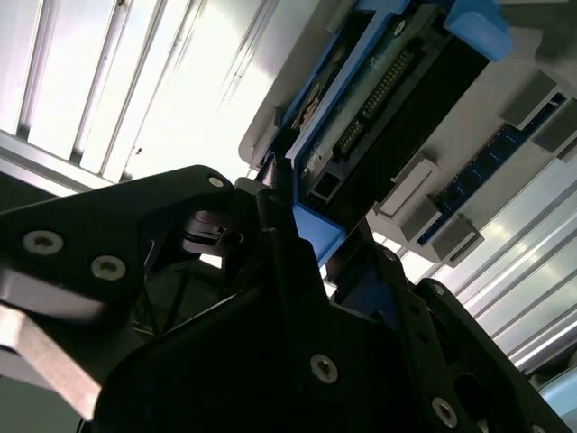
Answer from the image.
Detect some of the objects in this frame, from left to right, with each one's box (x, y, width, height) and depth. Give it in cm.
1. light blue plastic object: [293, 203, 52, 63]; 12.2 cm
2. light blue plastic object: [444, 0, 69, 61]; 8.8 cm

